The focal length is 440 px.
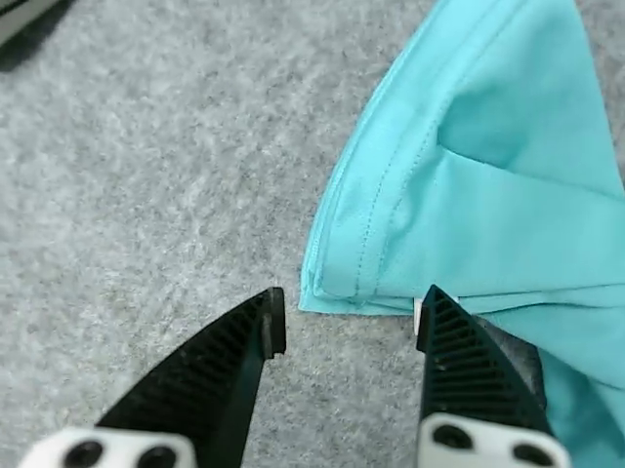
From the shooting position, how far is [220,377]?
9.3cm

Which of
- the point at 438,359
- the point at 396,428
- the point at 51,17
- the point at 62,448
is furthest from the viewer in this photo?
the point at 396,428

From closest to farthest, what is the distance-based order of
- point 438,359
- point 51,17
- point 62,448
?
point 62,448, point 438,359, point 51,17

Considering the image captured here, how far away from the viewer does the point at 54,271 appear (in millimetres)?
167

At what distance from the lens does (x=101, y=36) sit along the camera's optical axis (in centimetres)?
15.0

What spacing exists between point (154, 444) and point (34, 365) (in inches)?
5.17

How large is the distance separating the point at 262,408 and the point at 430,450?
0.407 ft

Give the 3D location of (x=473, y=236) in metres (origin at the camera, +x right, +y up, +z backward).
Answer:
(0.061, -0.003, -0.158)

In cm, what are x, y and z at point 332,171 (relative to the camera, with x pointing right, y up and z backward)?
(1.1, 2.0, -15.2)

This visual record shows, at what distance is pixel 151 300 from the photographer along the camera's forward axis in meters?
0.171

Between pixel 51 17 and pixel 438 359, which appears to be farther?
pixel 51 17

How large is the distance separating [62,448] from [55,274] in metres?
0.111

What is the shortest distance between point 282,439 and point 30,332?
10.9 cm

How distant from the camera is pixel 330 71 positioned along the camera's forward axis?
15.6 centimetres

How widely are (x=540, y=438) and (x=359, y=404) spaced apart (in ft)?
0.390

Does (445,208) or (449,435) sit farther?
(445,208)

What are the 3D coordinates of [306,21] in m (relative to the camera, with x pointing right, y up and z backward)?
(0.002, 0.071, -0.152)

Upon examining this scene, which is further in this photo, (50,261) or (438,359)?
(50,261)

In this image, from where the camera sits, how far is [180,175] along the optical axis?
0.529 feet

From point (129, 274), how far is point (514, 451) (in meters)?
0.139

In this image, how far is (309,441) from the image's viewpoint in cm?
18.9

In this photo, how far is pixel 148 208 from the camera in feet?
0.535

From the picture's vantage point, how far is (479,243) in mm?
157
